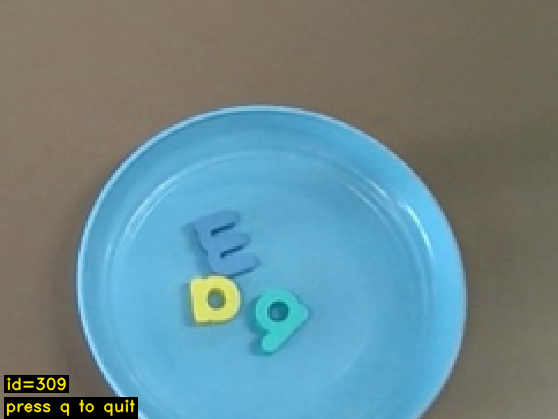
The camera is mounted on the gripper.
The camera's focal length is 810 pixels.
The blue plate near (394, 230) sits 44.7 centimeters from the camera.
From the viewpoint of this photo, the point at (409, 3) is 52.5 centimeters away.
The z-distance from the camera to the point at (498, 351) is 43.9 centimeters.
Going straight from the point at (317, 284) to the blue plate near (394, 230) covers 5.2 centimeters.
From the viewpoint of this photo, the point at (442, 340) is 41.5 centimeters away.
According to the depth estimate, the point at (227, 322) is 41.6 centimeters from the camera.
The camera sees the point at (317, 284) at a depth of 43.4 centimeters.
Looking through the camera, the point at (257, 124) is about 45.4 centimeters away.
